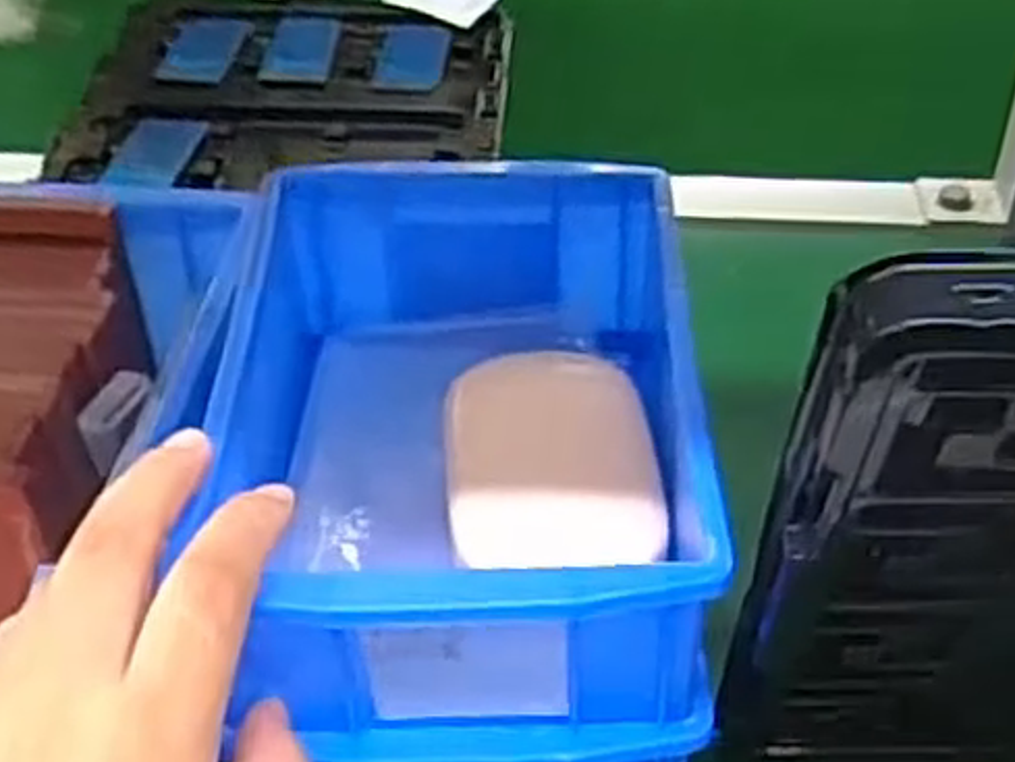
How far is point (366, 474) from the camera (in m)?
0.36
